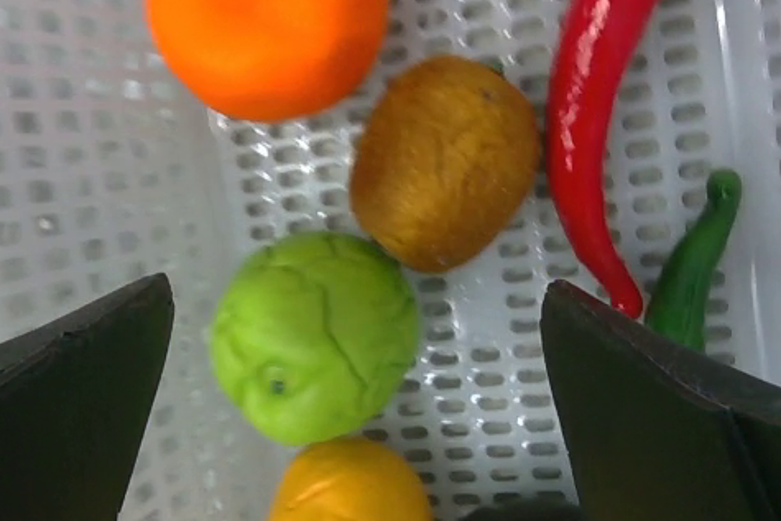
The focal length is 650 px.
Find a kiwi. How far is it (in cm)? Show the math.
Position in the image: (448, 156)
Edges: (383, 246), (501, 78)
Span in the image = √((501 - 383)² + (246 - 78)²) = 205 px
Physical span ≈ 6.2 cm
Depth = focal length × physical span / span in the image = 650 × 6.2 / 205 = 19.7 cm
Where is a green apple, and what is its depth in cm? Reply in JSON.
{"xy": [316, 329], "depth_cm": 18.8}
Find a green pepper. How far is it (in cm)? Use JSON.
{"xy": [674, 313], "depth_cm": 20.3}
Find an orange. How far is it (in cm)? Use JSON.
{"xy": [268, 4], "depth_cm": 18.3}
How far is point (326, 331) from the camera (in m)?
0.188
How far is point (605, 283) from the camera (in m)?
0.216
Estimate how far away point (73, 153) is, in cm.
20.3
